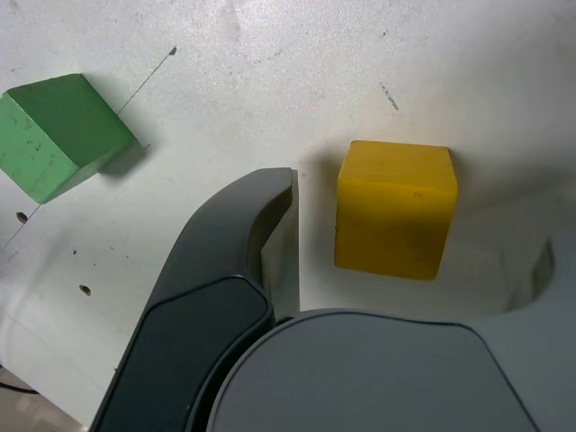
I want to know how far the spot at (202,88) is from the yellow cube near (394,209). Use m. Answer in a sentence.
The vector from the spot at (202,88) to the yellow cube near (394,209) has a length of 0.099 metres.
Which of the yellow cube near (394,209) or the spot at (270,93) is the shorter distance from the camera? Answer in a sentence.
Between the yellow cube near (394,209) and the spot at (270,93), the one that comes first in depth is the yellow cube near (394,209).
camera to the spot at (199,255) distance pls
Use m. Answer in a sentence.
The distance between the camera and the spot at (199,255) comes out to 0.084 metres.
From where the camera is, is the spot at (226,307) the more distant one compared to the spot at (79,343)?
No.
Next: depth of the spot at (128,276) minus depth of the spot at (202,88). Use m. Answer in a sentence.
The front-to-back separation from the spot at (202,88) back to the spot at (128,276) is 0.087 metres.
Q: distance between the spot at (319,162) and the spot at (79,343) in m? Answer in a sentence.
A straight line from the spot at (319,162) to the spot at (79,343) would be 0.289 metres long.
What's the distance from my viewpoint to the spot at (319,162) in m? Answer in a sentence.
The image puts the spot at (319,162) at a depth of 0.158 metres.
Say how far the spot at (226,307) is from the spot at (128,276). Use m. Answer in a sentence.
The real-world distance between the spot at (226,307) and the spot at (128,276) is approximately 0.197 metres.
